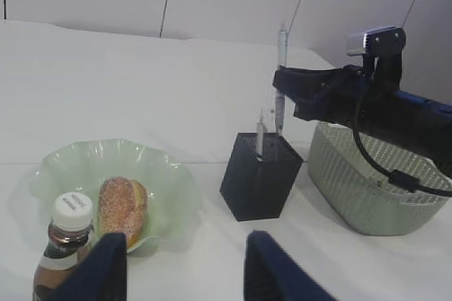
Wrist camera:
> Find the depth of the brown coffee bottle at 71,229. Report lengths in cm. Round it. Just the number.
36
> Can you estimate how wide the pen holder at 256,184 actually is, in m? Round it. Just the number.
0.10
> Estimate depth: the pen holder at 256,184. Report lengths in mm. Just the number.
606
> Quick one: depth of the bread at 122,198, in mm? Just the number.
537
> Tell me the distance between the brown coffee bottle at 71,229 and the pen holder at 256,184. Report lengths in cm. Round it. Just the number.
31
